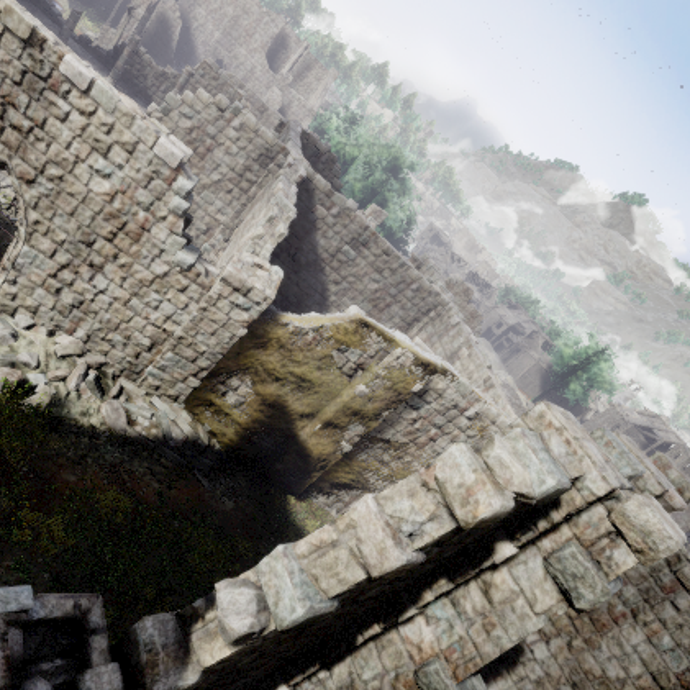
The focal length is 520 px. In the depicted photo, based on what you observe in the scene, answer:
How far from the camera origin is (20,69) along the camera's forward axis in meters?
10.6

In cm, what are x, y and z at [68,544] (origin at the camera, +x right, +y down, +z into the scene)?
(-538, 387, 951)

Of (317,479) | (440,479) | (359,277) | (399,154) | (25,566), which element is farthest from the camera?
(399,154)

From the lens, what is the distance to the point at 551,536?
21.7 feet

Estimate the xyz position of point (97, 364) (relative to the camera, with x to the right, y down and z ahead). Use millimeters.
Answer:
(-6621, 536, 13542)

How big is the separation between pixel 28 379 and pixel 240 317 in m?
5.12

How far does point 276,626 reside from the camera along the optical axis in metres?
5.07

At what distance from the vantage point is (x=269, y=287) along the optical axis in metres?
13.1

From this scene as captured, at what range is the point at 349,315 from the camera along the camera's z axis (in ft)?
45.3

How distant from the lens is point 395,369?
47.0 feet

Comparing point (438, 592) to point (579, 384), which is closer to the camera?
point (438, 592)

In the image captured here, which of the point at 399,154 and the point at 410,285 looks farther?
the point at 399,154

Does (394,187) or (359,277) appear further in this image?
(394,187)

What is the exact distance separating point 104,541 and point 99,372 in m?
5.17

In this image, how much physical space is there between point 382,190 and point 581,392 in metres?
45.1

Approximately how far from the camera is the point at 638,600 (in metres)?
13.5

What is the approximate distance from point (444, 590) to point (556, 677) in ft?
33.2

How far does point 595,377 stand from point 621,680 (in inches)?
2824

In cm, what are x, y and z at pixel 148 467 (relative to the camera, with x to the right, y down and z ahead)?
(-503, 314, 1282)

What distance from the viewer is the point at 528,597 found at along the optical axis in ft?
21.5

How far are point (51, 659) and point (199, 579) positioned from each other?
23.8ft

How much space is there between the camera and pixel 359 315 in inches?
543

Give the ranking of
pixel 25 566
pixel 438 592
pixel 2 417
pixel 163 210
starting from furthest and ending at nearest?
pixel 163 210 → pixel 2 417 → pixel 25 566 → pixel 438 592
